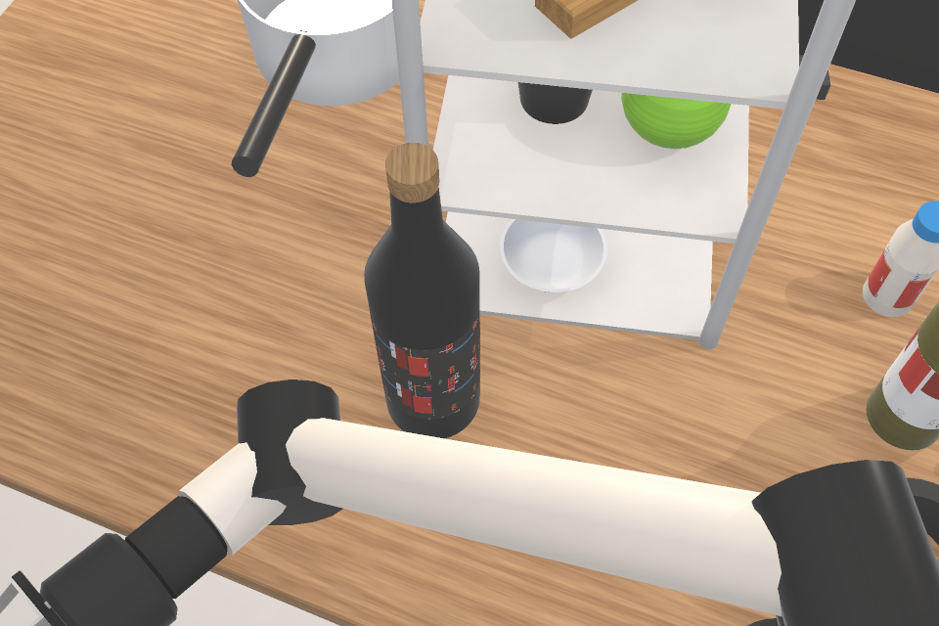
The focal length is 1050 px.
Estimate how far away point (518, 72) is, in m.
0.637
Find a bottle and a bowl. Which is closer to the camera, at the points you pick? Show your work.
Bottle: at (424, 303), depth ≈ 66.2 cm
Bowl: at (553, 254), depth ≈ 90.7 cm
Comparison: 66.2 < 90.7
Closer to the camera: bottle
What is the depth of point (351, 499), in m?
0.625
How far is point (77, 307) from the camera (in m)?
0.897
